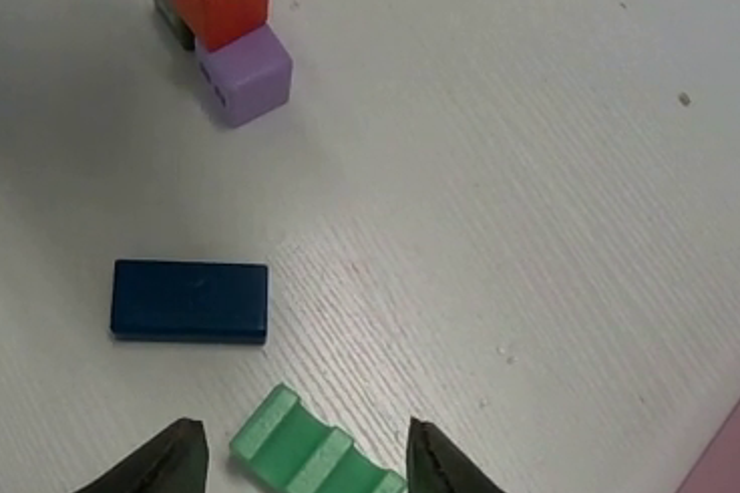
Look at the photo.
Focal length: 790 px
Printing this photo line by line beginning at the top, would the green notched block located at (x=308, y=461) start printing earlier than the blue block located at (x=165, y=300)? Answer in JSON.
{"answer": "no"}
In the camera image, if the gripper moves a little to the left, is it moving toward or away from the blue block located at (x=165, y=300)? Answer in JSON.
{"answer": "toward"}
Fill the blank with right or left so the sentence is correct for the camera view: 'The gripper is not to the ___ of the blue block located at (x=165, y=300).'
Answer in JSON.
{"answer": "left"}
